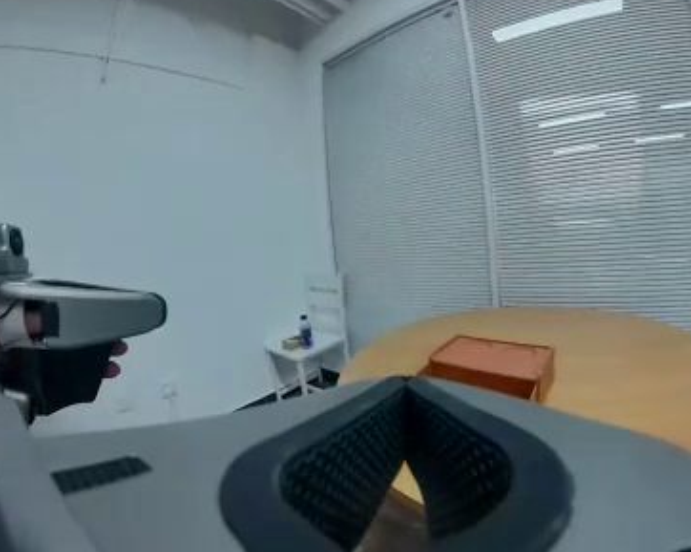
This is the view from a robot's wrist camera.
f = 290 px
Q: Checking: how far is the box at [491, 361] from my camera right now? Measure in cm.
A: around 55 cm
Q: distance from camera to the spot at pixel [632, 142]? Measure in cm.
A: around 70 cm
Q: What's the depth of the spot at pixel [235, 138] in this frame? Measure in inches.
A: around 70 in
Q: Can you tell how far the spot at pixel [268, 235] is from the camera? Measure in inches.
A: around 79 in
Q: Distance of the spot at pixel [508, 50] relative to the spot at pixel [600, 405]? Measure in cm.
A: around 147 cm
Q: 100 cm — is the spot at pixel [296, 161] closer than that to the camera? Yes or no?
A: no
